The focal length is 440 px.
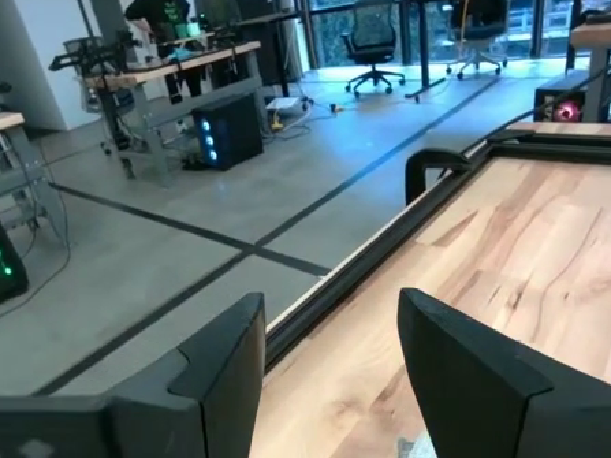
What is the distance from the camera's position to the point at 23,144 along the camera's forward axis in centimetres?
245.8

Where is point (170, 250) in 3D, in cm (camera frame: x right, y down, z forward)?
(-76.1, 12.3, 245.4)

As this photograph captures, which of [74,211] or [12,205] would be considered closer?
[12,205]

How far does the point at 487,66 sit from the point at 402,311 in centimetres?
554.4

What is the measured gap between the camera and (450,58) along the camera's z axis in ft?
16.228

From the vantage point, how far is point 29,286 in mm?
2377

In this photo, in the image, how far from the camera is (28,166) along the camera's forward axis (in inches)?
98.30

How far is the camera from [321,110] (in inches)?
181.37

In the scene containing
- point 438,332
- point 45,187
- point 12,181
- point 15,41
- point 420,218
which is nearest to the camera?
point 438,332

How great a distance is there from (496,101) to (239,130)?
7.261ft

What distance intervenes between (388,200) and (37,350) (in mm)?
1907

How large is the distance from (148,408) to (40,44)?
605.1 centimetres

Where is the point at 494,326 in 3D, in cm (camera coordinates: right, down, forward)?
(17.0, 8.8, 40.6)

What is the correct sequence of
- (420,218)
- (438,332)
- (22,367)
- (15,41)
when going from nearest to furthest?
1. (438,332)
2. (420,218)
3. (22,367)
4. (15,41)

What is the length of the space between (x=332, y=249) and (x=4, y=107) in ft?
7.082

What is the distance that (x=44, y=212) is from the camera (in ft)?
8.872

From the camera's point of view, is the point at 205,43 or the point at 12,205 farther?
the point at 205,43

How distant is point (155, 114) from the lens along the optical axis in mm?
3205

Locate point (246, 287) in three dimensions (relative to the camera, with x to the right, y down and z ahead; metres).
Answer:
(-0.270, 0.268, 2.008)

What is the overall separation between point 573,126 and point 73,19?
19.097ft

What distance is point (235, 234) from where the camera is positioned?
248.3 cm

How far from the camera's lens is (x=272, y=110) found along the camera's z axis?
4168 mm

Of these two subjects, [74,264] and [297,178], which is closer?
[74,264]
